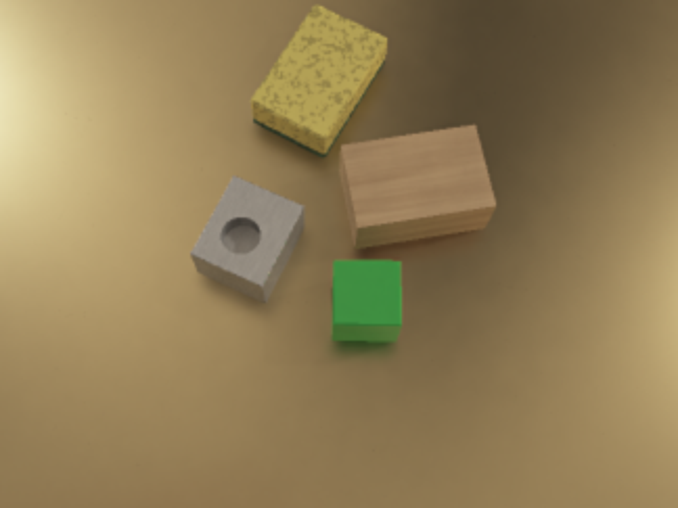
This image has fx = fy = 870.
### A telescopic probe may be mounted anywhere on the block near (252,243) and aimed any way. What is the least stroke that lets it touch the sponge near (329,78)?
About 55 millimetres.

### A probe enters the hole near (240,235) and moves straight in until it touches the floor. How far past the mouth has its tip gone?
About 16 millimetres.

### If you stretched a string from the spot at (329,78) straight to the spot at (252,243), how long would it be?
About 135 millimetres.

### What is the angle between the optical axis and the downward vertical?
About 19°.

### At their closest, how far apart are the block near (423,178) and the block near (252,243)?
About 32 millimetres.

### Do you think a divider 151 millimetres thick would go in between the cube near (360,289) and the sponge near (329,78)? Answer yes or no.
No.

